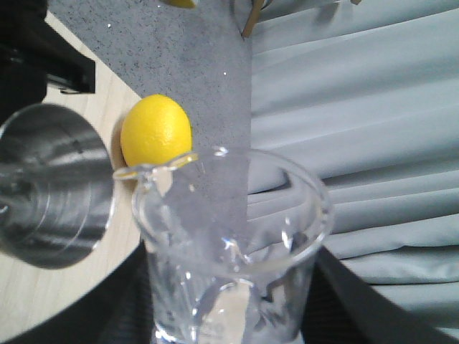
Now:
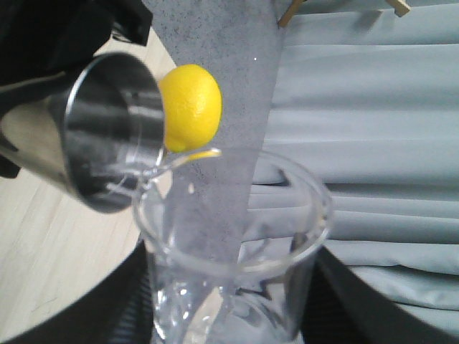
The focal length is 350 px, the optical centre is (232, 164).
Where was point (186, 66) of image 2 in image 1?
[149, 97]
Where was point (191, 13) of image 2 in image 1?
[149, 45]
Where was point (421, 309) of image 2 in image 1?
[435, 286]
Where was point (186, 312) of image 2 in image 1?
moved
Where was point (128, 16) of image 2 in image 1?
[66, 67]
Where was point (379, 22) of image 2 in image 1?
[339, 13]
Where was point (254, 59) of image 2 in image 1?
[224, 73]
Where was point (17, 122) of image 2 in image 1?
moved
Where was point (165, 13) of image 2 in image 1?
[121, 51]
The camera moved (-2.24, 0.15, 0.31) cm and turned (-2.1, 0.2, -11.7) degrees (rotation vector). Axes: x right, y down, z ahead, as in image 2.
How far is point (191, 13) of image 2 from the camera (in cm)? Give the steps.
Same point in image 1: (149, 45)
Lens distortion: small
Corrected for the turn = (149, 45) rotated by (2.1, -0.2, 11.7) degrees = (174, 16)
Shift in x = 174 - 191 = -17 px
Pixels from centre = 174 - 232 = -58 px
Depth = (focal length * move right - pixels from centre * move ahead) / shift = (350 * (-2.24) - (-58) * 0.31) / (-17) = (-784 - (-17.98)) / (-17) = -766.02 / (-17) = 45.1 cm
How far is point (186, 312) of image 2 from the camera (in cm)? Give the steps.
Same point in image 1: it moved, so can't triangulate
Depth ~ 7.8 cm
